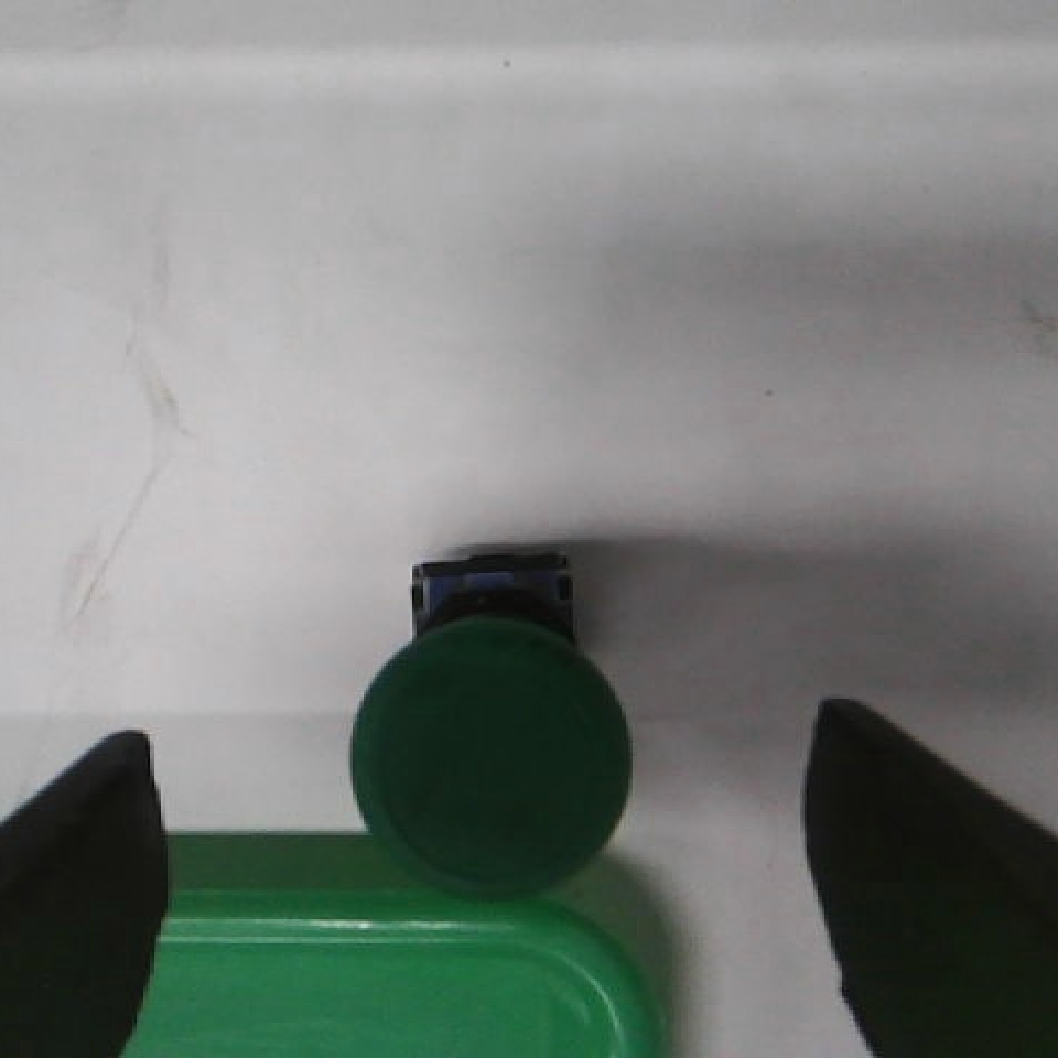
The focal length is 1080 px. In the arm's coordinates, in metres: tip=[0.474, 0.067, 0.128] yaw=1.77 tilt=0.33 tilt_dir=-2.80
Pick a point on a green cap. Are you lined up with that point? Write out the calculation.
Green cap: pixel (492, 752)
Spot straight below the gripper: (507, 731)
Error right in the picture ≈ -0.003 m
Error up in the picture ≈ -0.003 m
Picture right, in the arm's axes = (cos(yaw), sin(yaw)) = (cos(1.77), sin(1.77)) = (-0.198, 0.980)
Picture up, in the arm's axes = (-sin(yaw), cos(yaw)) = (-0.980, -0.198)
Move = error right × picture right + error up × picture up = -0.003 × (-0.198, 0.980) + (-0.003) × (-0.980, -0.198) = (0.004, -0.002) m
Goal = tip + move = (0.474, 0.067) + (0.004, -0.002) = (0.478, 0.065) m
Distance to move = √(0.004² + (-0.002)²) = 0.004 m
Lined up (within 0.02 m)? 0.004 < 0.02, so yes
